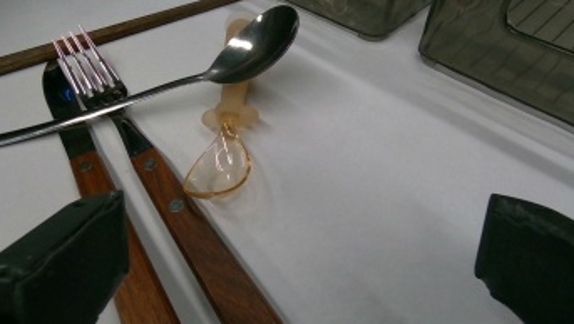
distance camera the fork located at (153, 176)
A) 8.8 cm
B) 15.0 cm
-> B) 15.0 cm
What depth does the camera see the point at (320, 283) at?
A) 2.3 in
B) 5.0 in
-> B) 5.0 in
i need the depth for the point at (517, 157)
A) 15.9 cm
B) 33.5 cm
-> A) 15.9 cm
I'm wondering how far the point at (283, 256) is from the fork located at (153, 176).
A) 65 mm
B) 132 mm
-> A) 65 mm
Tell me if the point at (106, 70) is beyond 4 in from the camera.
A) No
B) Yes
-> B) Yes
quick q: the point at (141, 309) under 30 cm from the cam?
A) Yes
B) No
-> A) Yes
